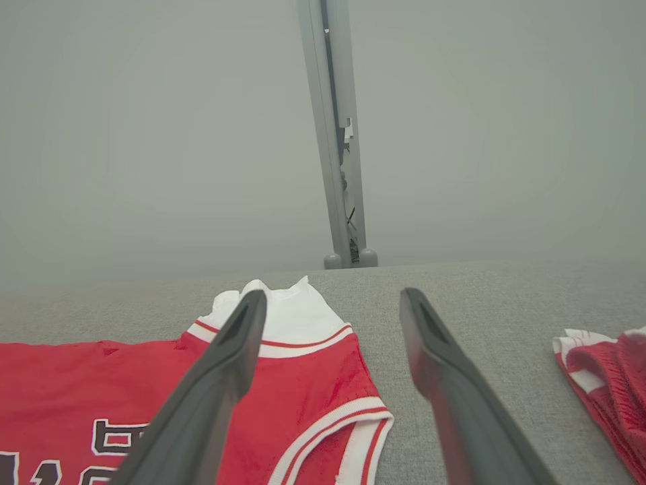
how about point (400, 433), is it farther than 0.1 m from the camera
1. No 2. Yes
2. Yes
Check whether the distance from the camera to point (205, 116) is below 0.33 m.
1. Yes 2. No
2. No
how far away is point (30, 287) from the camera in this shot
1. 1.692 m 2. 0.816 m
2. 0.816 m
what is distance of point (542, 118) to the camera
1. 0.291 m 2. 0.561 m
2. 0.561 m
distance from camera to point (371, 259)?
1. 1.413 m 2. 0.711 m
2. 0.711 m
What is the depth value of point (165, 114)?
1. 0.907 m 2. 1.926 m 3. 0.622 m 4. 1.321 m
3. 0.622 m
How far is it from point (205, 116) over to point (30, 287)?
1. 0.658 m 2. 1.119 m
1. 0.658 m
